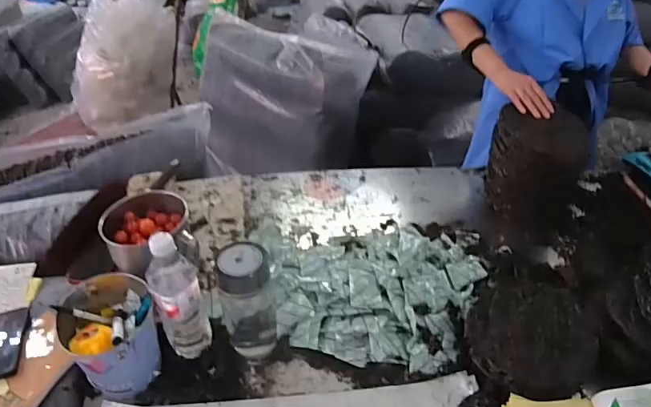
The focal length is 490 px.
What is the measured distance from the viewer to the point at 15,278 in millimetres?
782

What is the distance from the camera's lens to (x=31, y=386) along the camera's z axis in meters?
0.600

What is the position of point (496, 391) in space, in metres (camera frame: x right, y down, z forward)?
(0.249, 0.259, 0.637)

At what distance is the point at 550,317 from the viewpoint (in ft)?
2.233

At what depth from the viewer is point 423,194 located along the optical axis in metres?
1.071

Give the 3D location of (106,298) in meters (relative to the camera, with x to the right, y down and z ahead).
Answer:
(-0.332, 0.133, 0.684)

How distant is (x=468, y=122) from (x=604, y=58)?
744 millimetres

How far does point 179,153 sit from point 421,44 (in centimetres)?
111.9

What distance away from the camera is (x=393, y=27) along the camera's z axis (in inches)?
79.30

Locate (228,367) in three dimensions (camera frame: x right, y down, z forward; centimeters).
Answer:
(-14.2, 23.7, 68.0)

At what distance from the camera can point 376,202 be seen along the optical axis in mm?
1041

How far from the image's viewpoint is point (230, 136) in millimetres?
1876

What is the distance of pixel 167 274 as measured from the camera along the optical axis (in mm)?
620

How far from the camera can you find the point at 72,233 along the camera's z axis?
2.642ft

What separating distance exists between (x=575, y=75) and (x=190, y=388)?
1095 mm

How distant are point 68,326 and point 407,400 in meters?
0.491
